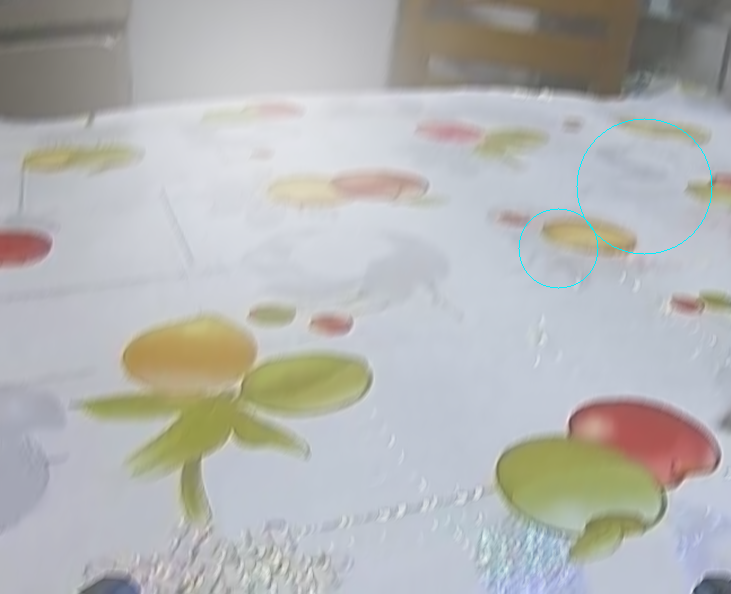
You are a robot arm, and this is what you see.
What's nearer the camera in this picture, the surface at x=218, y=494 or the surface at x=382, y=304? surface at x=218, y=494
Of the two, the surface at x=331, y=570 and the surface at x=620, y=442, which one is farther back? surface at x=620, y=442
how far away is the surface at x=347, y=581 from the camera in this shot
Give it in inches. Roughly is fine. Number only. 9
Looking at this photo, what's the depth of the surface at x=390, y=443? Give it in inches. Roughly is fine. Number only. 11
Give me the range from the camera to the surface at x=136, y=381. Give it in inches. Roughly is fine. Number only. 12
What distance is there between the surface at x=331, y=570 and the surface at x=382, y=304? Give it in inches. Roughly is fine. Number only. 7
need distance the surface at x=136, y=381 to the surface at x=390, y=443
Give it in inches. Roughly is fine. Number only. 4
